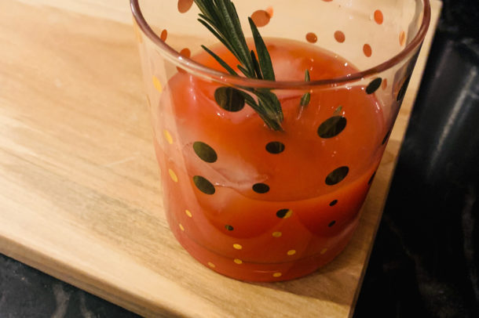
For the point at (x=371, y=139) versus the point at (x=430, y=265), closer to the camera is the point at (x=371, y=139).
Measured from the camera, the point at (x=312, y=40) is 32 cm away.
From the glass base located at (x=260, y=268) to the point at (x=312, y=40) it is 10 cm.
The z-distance from the camera to the glass base is 28 cm.
Measured from the camera, the point at (x=323, y=24) is 31 cm away.
